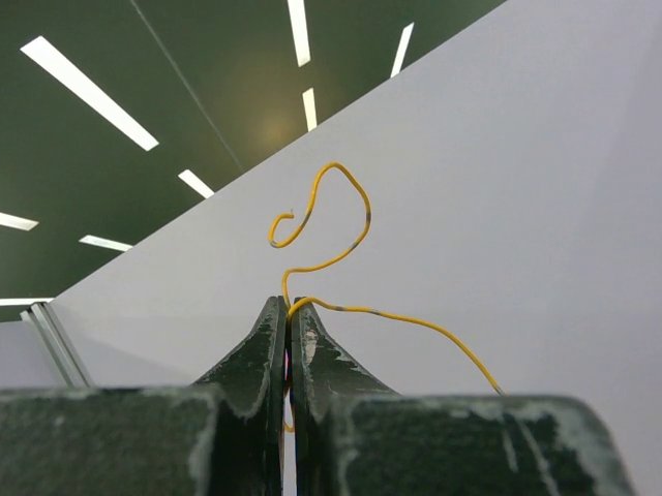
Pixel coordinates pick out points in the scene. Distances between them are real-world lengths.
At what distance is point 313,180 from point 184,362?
33.8 cm

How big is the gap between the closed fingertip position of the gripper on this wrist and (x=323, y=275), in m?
0.520

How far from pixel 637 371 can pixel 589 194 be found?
0.255 m

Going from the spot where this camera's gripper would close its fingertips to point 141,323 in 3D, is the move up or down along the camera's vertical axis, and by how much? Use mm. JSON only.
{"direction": "down", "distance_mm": 98}

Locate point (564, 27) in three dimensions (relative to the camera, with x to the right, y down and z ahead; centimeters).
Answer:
(34.7, -33.0, 69.1)

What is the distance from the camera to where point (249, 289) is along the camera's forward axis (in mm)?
667

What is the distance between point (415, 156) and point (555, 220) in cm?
22.1

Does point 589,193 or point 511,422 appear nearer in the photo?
point 511,422

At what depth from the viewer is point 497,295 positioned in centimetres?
66.1

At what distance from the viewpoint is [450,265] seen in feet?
2.186

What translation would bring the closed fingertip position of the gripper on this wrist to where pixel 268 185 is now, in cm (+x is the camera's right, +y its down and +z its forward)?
(-8.3, -11.5, 53.3)

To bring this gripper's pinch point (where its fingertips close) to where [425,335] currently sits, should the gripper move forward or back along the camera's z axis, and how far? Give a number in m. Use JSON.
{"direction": "forward", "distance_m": 0.510}

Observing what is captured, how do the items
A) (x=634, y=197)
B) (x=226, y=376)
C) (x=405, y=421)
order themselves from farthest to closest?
1. (x=634, y=197)
2. (x=226, y=376)
3. (x=405, y=421)

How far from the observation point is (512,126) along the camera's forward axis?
681mm

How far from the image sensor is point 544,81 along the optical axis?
2.248 ft

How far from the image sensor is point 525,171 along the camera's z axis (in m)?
0.675

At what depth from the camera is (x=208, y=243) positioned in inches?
26.57

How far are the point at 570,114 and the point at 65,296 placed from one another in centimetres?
81.1

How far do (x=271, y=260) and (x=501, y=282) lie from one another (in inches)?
13.22

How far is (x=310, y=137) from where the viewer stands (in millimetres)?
687

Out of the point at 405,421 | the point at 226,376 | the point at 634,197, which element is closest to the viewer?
the point at 405,421

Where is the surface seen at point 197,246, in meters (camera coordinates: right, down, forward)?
(-0.207, -0.002, 0.675)

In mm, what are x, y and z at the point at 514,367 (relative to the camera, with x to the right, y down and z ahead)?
(259, 170, 652)

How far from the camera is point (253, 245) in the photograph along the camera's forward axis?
0.673 m

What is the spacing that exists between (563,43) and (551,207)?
247 millimetres

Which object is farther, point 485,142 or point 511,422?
point 485,142
